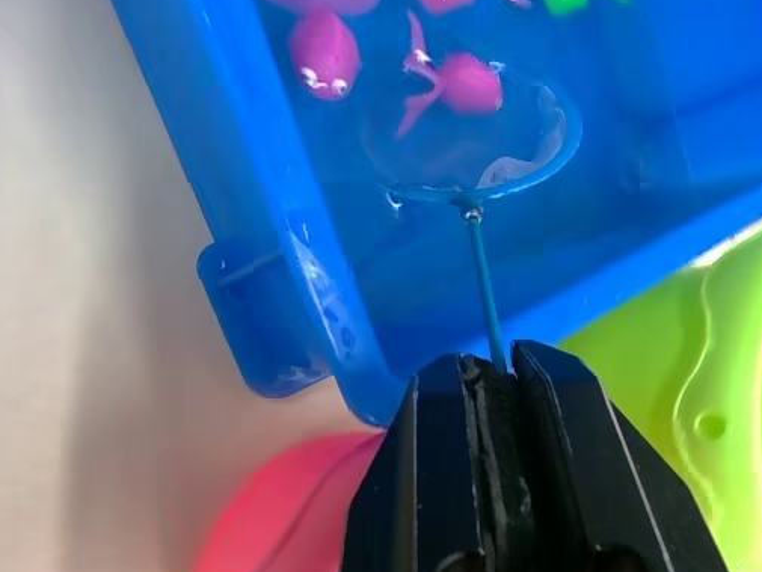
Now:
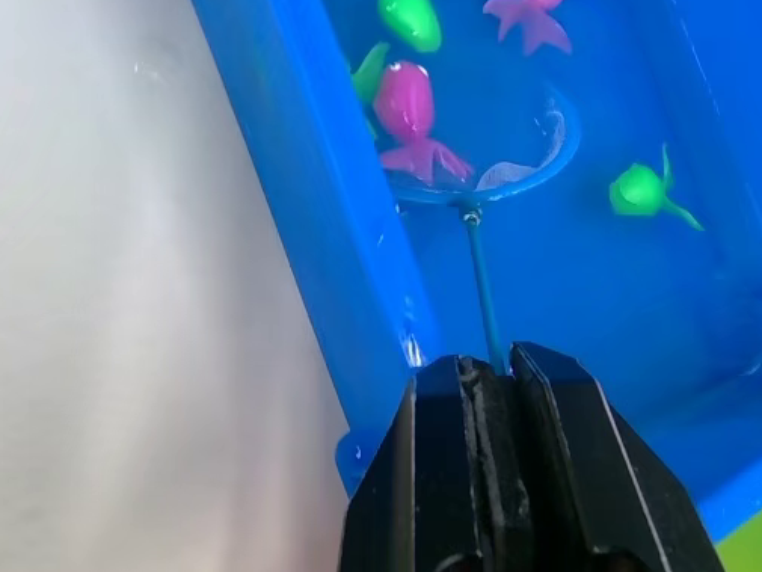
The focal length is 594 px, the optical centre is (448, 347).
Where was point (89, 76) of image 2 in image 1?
out of view
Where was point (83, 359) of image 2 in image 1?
out of view
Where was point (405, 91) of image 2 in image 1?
out of view
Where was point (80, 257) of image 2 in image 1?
out of view
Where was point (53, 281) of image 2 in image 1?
out of view
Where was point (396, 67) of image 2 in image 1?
out of view
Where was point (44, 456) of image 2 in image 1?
out of view
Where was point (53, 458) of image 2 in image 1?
out of view
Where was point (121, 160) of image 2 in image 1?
out of view
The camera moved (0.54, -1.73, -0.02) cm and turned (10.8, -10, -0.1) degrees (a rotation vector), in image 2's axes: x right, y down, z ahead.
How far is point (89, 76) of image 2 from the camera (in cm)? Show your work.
Match in image 1: out of view, so can't triangulate
Depth by eye: about 16.5 cm
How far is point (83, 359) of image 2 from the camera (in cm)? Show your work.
Match in image 1: out of view, so can't triangulate
Depth by eye: about 15.3 cm
